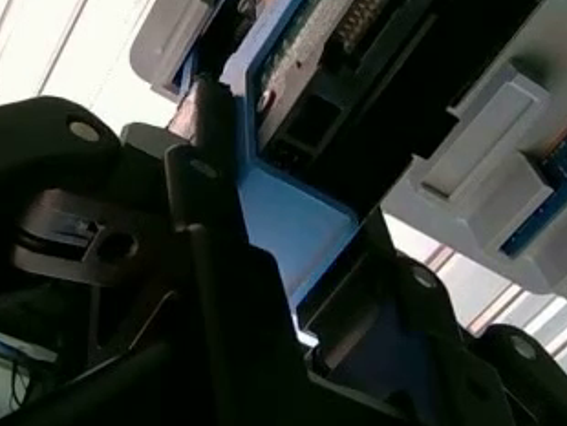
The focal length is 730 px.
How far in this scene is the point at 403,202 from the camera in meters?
0.291

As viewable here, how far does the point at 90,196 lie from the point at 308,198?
3.9 centimetres

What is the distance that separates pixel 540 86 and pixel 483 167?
35 mm

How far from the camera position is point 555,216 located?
269 millimetres

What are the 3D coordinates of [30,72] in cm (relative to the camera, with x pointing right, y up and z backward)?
(-9.6, 5.4, -26.7)

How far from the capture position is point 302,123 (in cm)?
12.1

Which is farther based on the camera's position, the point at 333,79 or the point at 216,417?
the point at 333,79

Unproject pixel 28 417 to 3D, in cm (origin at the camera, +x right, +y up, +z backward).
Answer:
(-2.5, -2.0, -6.8)

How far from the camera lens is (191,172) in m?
0.110

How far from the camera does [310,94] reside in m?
0.119

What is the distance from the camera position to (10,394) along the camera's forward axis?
128.2 centimetres

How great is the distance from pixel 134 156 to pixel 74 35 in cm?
16.5

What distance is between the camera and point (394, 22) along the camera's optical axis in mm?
110

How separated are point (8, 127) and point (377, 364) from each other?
65 millimetres

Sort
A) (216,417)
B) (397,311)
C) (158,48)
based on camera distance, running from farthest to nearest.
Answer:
(158,48), (397,311), (216,417)

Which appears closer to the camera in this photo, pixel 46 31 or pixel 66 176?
pixel 66 176

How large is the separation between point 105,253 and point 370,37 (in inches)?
2.05

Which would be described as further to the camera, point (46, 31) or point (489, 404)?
point (46, 31)

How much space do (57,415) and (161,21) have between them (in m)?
0.203

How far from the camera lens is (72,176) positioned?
0.100 metres

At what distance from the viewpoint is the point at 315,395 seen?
8.1 centimetres

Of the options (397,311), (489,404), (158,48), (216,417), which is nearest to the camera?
(216,417)

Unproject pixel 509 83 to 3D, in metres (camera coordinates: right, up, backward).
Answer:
(0.078, 0.045, -0.259)
